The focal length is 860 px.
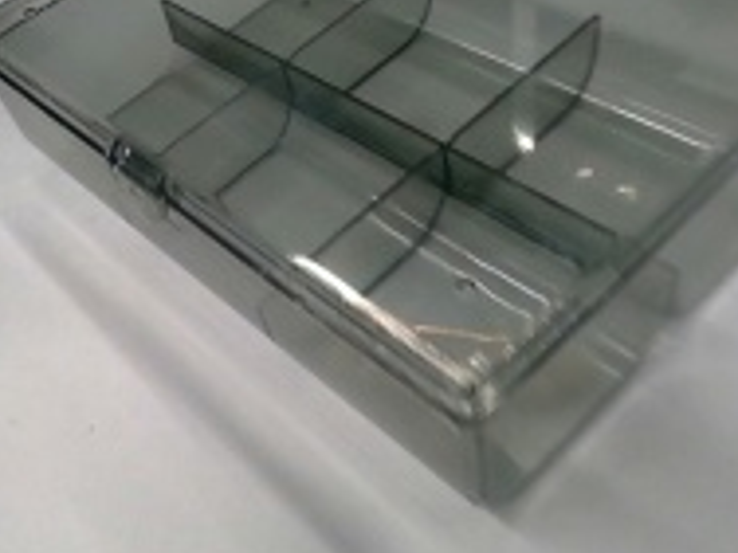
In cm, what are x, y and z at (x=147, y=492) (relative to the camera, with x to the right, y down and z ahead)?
(-5.1, 5.0, 19.2)

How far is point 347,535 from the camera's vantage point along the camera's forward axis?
179 mm

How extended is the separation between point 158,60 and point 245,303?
115mm

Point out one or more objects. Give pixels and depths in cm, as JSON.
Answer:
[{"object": "small latch", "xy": [131, 162], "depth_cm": 19.0}]

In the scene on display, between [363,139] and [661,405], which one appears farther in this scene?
[363,139]

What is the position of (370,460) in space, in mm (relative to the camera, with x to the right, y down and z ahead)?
(0, 41, 189)

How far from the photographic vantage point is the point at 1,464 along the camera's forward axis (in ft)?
0.66

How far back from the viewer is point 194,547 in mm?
182

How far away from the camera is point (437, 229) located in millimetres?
225

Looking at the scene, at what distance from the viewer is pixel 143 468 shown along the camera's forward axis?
0.642ft

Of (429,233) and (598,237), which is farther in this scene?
(429,233)

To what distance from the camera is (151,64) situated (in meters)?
0.28

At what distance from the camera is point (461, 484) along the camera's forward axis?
17.5 centimetres

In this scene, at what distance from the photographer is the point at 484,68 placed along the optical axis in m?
0.26

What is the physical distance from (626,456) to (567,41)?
0.350ft

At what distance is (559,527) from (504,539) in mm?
11

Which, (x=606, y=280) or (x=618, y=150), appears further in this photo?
(x=618, y=150)

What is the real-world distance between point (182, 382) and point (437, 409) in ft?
0.29
